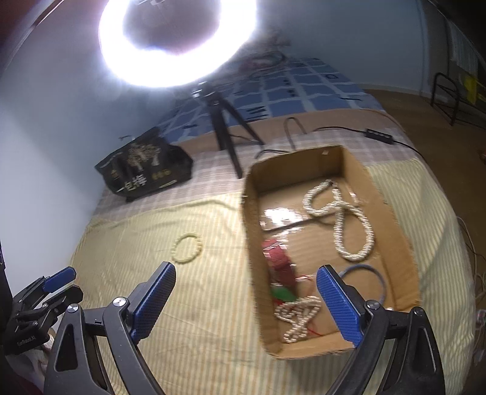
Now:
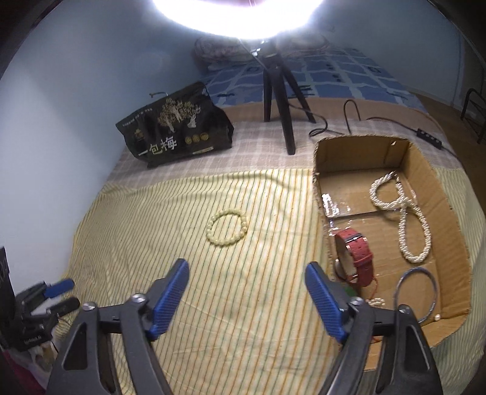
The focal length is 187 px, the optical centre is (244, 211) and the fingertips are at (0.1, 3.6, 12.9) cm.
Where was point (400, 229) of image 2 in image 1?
[336, 232]
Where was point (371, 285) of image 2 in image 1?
[305, 284]
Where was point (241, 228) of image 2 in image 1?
[197, 247]
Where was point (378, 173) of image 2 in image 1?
[316, 183]
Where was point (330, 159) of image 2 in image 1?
[265, 180]
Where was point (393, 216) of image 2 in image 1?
[328, 220]
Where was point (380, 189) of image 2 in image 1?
[317, 197]
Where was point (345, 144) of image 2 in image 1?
[276, 164]
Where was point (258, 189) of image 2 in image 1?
[210, 213]
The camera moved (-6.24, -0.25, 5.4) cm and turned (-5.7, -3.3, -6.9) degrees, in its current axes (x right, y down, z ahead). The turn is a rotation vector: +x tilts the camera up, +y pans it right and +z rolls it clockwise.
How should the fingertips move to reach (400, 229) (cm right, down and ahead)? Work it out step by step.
Same point in image 1: (336, 232)
Lens distortion: too large to triangulate
Estimated depth ~ 17.7 cm
Right of the camera ~ 20.1 cm
Down from the camera ~ 2.4 cm
Offset = (right, down, depth) - fingertips = (20.1, 2.4, 17.7) - (0.1, 3.6, 12.9) = (20.0, -1.2, 4.8) cm
Between the fingers? no
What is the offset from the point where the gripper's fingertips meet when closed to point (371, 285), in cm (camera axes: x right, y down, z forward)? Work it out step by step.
Same point in image 1: (305, 284)
Lens distortion: too large to triangulate
Estimated depth ~ 16.2 cm
Right of the camera ~ 14.3 cm
Down from the camera ~ 8.4 cm
Offset = (right, down, depth) - fingertips = (14.3, 8.4, 16.2) - (0.1, 3.6, 12.9) = (14.2, 4.8, 3.3) cm
Between the fingers? no
